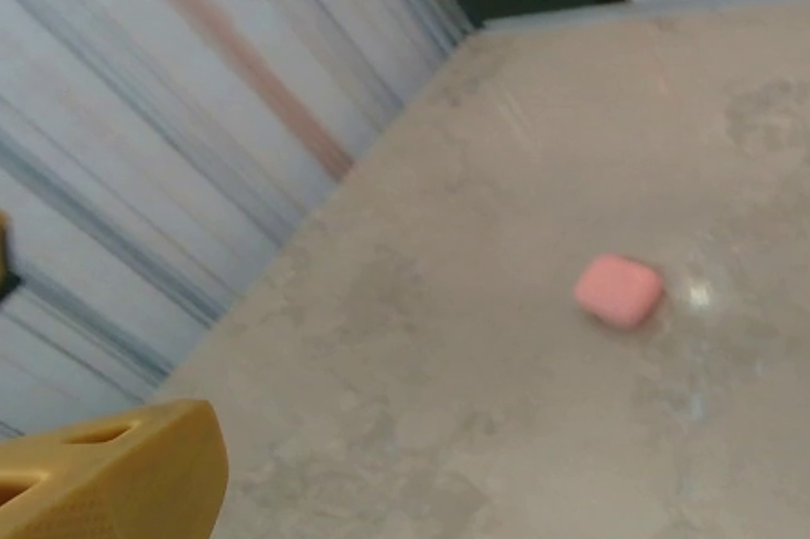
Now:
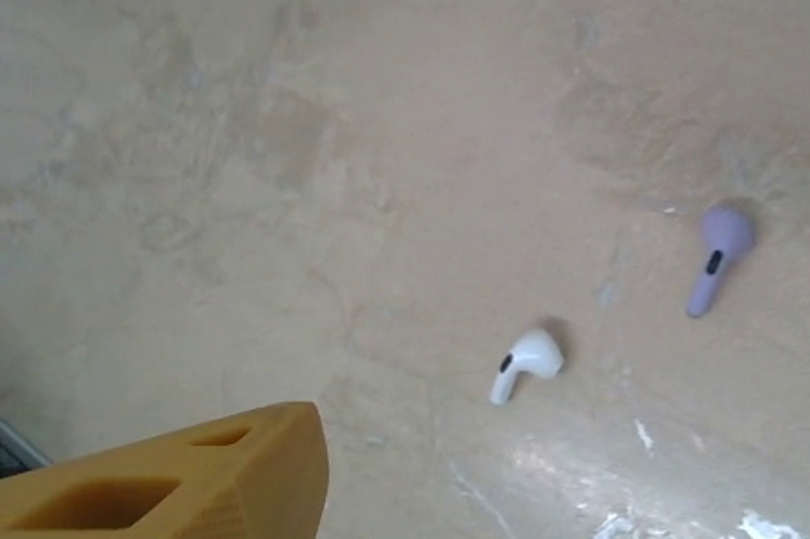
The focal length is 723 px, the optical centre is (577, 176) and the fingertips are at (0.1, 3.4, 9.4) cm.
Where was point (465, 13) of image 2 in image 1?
[603, 452]
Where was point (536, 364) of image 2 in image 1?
out of view
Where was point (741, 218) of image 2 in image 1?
out of view
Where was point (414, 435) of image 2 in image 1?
out of view
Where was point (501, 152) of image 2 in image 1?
out of view
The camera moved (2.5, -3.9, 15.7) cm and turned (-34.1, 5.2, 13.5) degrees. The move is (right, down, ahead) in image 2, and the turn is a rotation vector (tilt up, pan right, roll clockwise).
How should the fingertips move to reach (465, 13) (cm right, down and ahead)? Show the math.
Match in image 1: (603, 452)
Lens distortion: small
Without the rotation = (603, 452) rotated by (34.1, -5.2, -13.5) degrees = (547, 5)
Shift in x = 547 − 465 = 82 px
Pixels from centre = 547 − 577 = -30 px
Depth = (focal length × move right − pixels from centre × move ahead) ÷ shift = (723 × 2.5 − (-30) × 15.7) ÷ 82 = (1807.5 − (-471)) ÷ 82 = 2278.5 ÷ 82 = 27.8 cm
Right of the camera = (x − centre x) × depth ÷ focal length = (465 − 577) × 27.8 ÷ 723 = -4.3 cm
Down from the camera = (y − centre y) × depth ÷ focal length = (13 − 176) × 27.8 ÷ 723 = -6.3 cm
From the fingertips = (right, down, depth) − fingertips = (-4.3, -6.3, 27.8) − (0.1, 3.4, 9.4) = (-4.4, -9.7, 18.4) cm
If I closed now, would that point be between the fingertips? no
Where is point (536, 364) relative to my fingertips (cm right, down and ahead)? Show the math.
Match in image 1: out of view, so can't triangulate
Depth by eye ≈ 22.9 cm
Right of the camera = (x − centre x) × depth ÷ focal length = (536 − 577) × 22.9 ÷ 723 = -1.3 cm
Down from the camera = (y − centre y) × depth ÷ focal length = (364 − 176) × 22.9 ÷ 723 = 6.0 cm
From the fingertips = (right, down, depth) − fingertips = (-1.3, 6.0, 22.9) − (0.1, 3.4, 9.4) = (-1.4, 2.6, 13.5) cm
If I closed now, would that point be between the fingertips? no
